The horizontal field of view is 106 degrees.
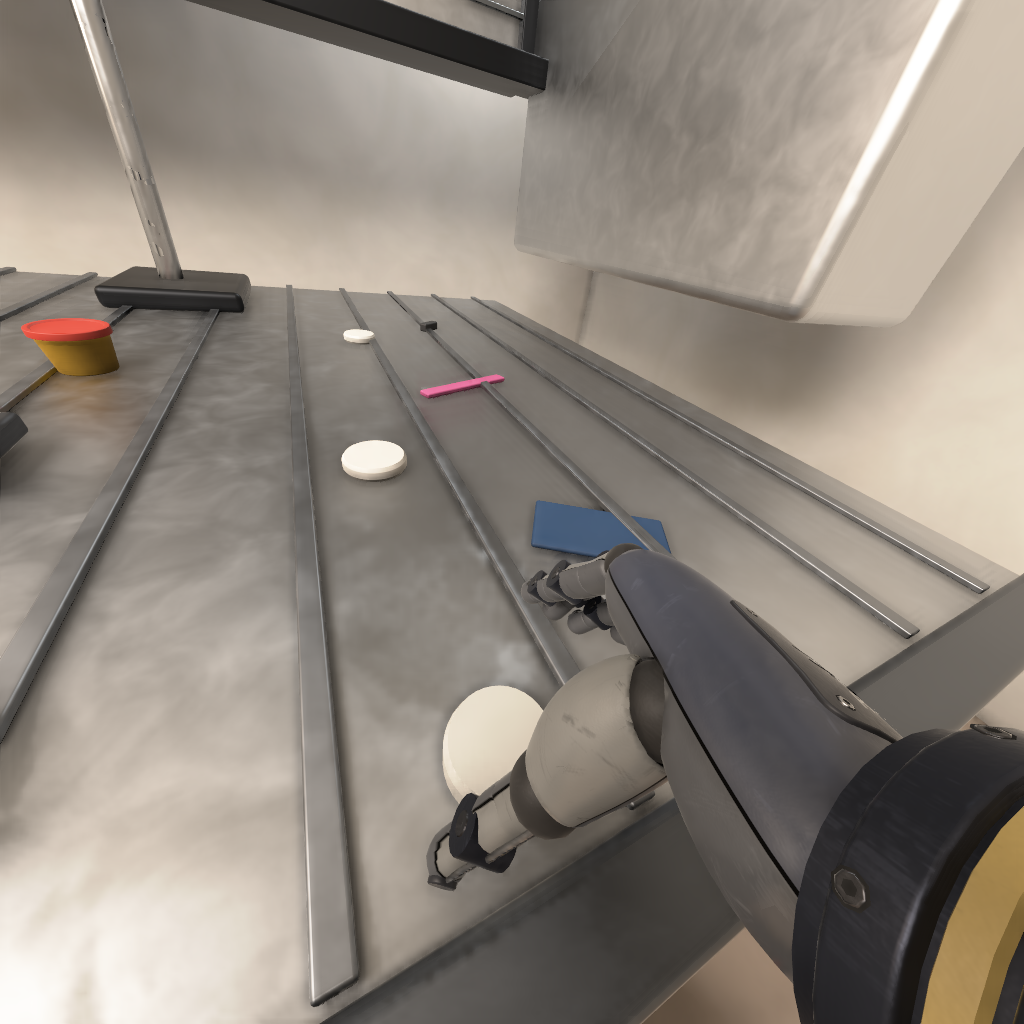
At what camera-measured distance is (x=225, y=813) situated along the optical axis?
0.567 ft

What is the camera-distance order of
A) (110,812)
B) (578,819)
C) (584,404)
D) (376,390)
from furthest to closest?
1. (584,404)
2. (376,390)
3. (110,812)
4. (578,819)

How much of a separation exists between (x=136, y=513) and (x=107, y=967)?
294mm

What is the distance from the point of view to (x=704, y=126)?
2.306 ft

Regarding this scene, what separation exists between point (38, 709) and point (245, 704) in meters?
0.10

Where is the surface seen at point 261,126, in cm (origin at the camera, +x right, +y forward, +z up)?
(-87.5, 133.0, 134.7)

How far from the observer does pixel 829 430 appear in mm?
1255

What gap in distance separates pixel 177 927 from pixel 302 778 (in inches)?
2.18

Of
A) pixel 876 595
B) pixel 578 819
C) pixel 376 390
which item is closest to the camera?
pixel 578 819

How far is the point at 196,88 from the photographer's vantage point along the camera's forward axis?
1228 mm

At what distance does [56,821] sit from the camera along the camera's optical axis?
16.4 cm

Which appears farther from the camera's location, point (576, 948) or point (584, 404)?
point (584, 404)

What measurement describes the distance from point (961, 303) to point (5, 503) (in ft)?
5.74

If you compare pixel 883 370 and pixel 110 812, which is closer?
pixel 110 812

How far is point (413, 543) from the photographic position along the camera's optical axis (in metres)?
0.33

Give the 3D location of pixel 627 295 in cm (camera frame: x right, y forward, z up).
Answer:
(58.8, 193.8, 110.3)

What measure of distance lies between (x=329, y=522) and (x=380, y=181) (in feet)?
6.06

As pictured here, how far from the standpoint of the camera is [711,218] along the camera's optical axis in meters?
0.72

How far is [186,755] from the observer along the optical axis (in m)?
0.19

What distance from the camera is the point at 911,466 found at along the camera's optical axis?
3.579 feet

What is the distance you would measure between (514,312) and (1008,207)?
118.9cm

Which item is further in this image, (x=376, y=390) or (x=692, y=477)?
(x=376, y=390)

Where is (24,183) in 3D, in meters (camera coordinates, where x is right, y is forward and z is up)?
(-1.535, 1.198, 1.034)
